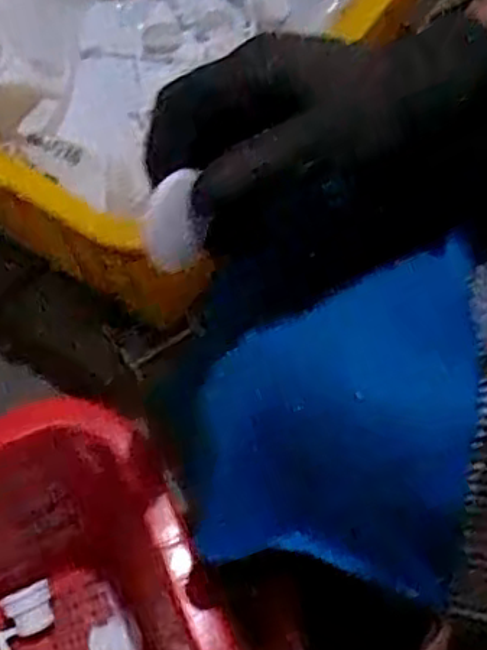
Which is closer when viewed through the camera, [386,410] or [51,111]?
[386,410]

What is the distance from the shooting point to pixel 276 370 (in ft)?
1.51

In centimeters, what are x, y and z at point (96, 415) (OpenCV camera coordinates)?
(-10.4, 6.4, 60.9)

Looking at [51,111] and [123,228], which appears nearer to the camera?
[123,228]

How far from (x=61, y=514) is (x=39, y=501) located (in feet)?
0.13

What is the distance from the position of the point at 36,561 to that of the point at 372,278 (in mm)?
476

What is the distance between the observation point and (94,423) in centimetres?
61.0

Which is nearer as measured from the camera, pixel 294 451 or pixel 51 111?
pixel 294 451

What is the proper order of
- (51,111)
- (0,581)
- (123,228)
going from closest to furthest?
(123,228) → (0,581) → (51,111)

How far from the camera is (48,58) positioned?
41.12 inches

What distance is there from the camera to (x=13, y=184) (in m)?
0.69

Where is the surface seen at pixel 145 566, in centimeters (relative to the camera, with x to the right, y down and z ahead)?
(-9.1, 22.4, 80.6)

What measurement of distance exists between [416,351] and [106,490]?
35.0 centimetres

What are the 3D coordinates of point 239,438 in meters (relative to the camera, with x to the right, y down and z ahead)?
(-0.003, 0.063, 0.479)

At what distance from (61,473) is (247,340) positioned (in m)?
0.28

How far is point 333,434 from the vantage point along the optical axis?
18.79 inches

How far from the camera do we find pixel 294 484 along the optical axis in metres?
0.48

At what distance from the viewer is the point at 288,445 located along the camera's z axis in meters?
0.48

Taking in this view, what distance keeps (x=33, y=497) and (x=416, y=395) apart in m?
0.35

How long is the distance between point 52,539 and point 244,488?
0.33 metres

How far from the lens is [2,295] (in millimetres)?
997

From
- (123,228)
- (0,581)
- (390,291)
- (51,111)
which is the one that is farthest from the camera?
(51,111)

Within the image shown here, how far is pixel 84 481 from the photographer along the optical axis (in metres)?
0.69
